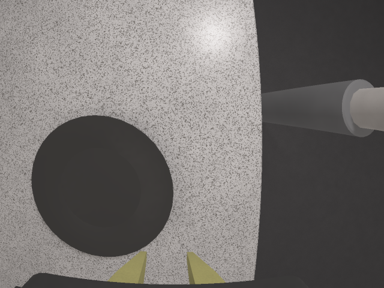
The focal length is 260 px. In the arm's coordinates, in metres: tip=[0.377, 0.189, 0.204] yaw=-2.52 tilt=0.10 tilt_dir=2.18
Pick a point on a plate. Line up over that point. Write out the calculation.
Plate: pixel (102, 186)
Going straight down, the gripper lands at: (167, 168)
Offset right in the picture ≈ -0.090 m
Offset up in the picture ≈ -0.031 m
Picture right, in the arm's axes = (cos(yaw), sin(yaw)) = (cos(-2.52), sin(-2.52)) = (-0.813, -0.582)
Picture up, in the arm's axes = (-sin(yaw), cos(yaw)) = (0.582, -0.813)
Move = offset right · picture right + offset up · picture up = -0.090 · (-0.813, -0.582) + (-0.031) · (0.582, -0.813) = (0.055, 0.078) m
Goal = tip + move = (0.377, 0.189) + (0.055, 0.078) = (0.432, 0.267) m
Length of the move = √(0.055² + 0.078²) = 0.095 m
Lined up to begin with (within 0.02 m)? 0.095 ≥ 0.02, so no
